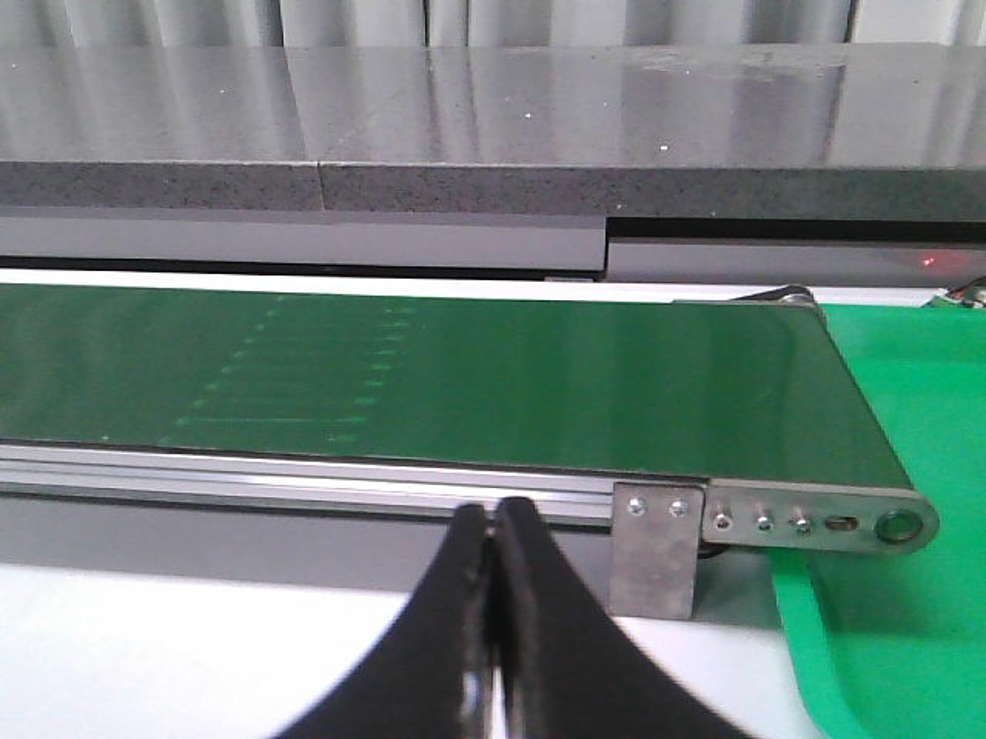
In a vertically flipped version of this photo, is the metal bracket @ 655,516 on the left or right?
a: right
b: left
-> a
Measuring sideways from the green tray @ 885,630, which edge of the frame, left or right, could a ruler reach only in the longest distance?
a: right
b: left
-> b
